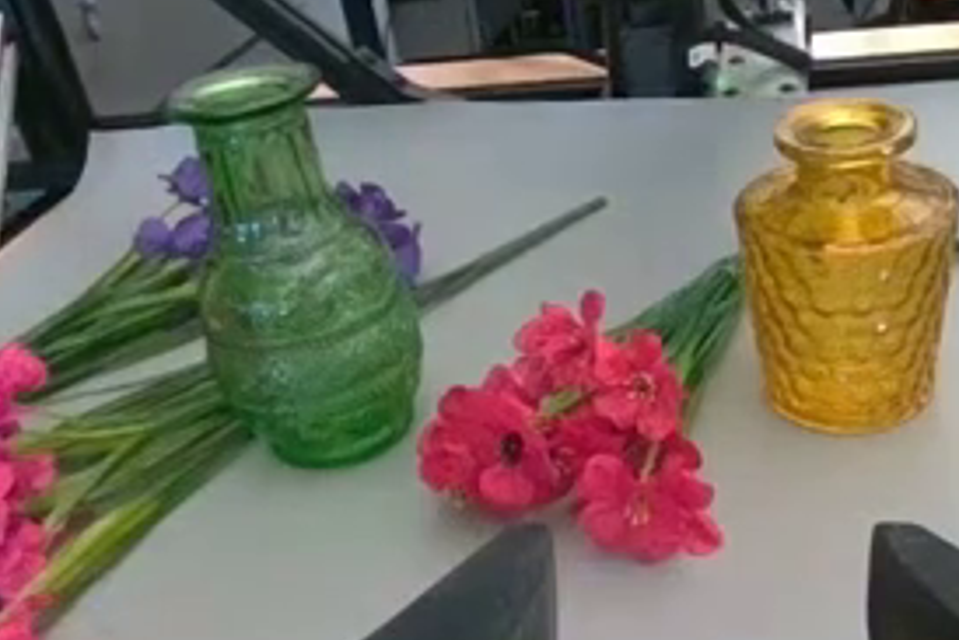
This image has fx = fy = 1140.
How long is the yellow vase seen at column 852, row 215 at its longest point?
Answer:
around 10.9cm
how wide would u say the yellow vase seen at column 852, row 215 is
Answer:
around 6.5cm
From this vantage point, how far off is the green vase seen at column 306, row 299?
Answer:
around 37.3cm
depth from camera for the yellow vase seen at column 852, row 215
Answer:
around 35.3cm
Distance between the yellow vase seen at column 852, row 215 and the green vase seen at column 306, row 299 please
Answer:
around 17.8cm
